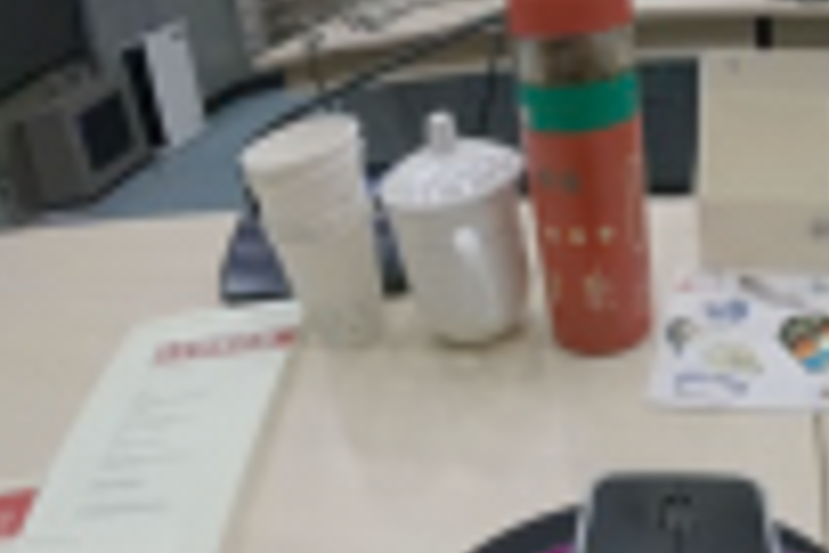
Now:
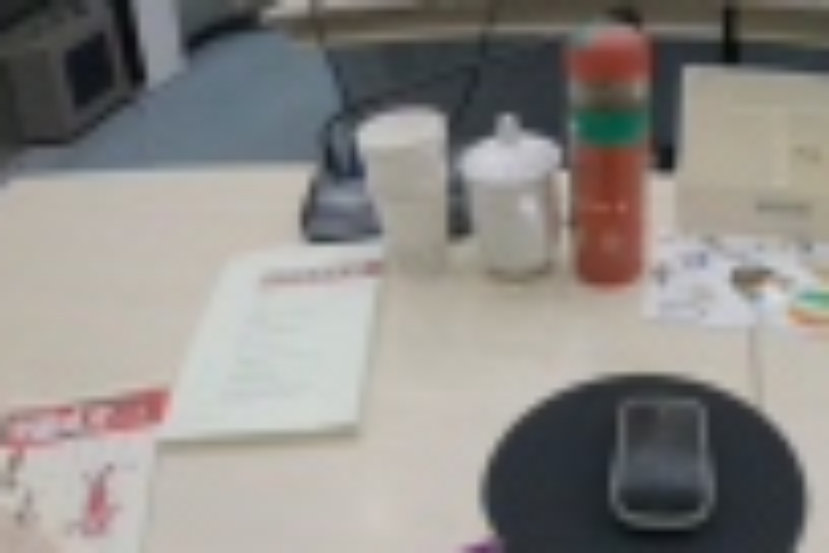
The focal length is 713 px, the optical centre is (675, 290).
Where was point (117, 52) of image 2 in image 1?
[134, 112]
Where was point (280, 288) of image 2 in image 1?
[175, 364]
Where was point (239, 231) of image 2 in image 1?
[165, 292]
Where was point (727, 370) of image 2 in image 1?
[779, 478]
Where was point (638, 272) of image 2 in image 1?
[643, 332]
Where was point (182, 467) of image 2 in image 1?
out of view
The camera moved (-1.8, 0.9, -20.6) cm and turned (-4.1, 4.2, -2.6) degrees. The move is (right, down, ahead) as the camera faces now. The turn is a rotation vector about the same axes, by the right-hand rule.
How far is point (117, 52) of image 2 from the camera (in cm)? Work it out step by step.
In image 1: (134, 112)
Lens distortion: too large to triangulate
Depth ≈ 307.8 cm
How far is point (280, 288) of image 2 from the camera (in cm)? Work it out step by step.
In image 1: (175, 364)
Lens distortion: too large to triangulate
Depth ≈ 59.5 cm
